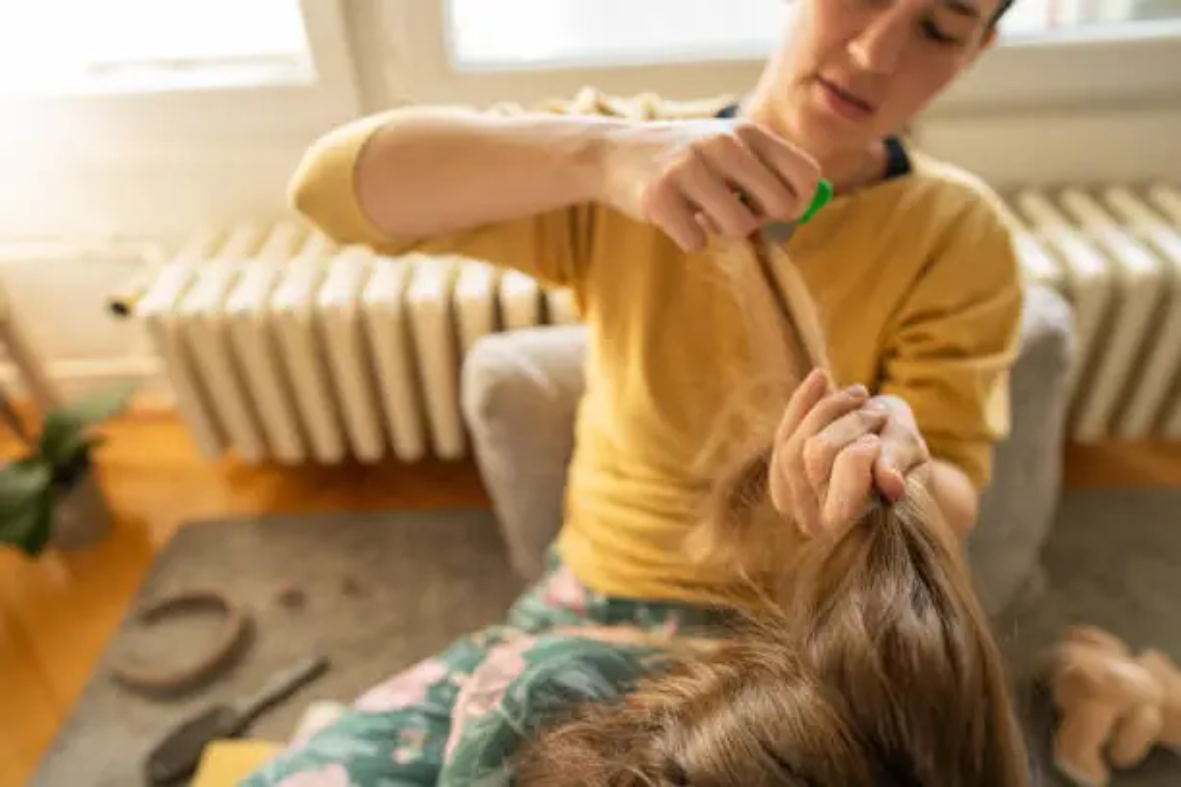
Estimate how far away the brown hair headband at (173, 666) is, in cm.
135.4
